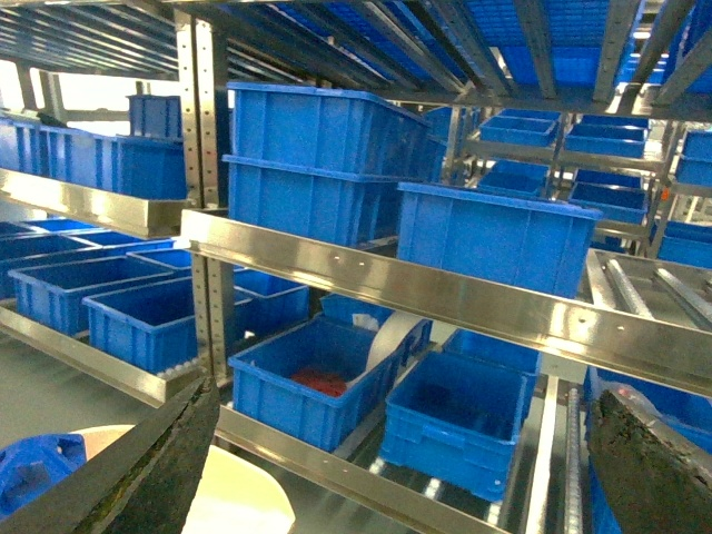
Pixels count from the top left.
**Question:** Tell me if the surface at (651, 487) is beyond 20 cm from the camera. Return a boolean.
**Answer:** False

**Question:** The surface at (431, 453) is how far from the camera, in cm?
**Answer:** Maybe 111.5 cm.

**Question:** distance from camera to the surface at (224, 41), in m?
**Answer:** Roughly 1.122 m.

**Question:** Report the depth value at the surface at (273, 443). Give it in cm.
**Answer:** Estimated at 121.7 cm.

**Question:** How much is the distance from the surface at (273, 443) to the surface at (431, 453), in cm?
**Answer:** The distance is about 43.0 cm.

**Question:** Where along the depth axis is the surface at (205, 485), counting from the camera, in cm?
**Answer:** I'd say 32.3 cm.

